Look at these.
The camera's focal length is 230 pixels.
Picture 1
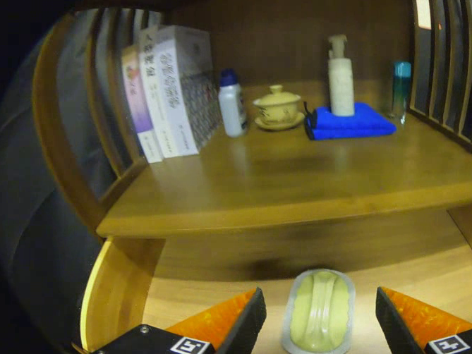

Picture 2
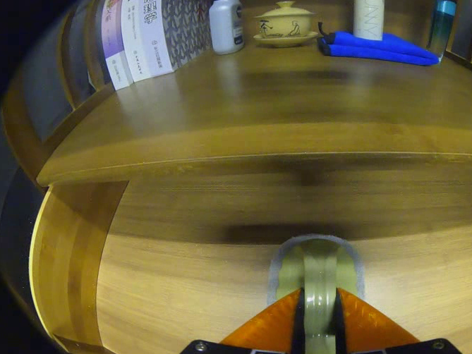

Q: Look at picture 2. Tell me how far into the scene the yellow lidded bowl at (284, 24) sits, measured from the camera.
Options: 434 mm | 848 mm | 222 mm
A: 222 mm
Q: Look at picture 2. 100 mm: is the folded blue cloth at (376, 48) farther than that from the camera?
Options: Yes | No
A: Yes
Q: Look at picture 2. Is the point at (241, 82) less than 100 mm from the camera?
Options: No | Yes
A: No
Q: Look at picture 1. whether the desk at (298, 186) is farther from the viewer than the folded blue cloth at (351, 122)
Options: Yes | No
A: No
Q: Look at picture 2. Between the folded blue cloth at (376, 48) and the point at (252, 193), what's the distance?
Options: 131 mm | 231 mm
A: 231 mm
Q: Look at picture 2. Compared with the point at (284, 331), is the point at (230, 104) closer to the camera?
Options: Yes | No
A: No
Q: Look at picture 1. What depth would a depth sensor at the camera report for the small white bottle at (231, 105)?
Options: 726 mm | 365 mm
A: 365 mm
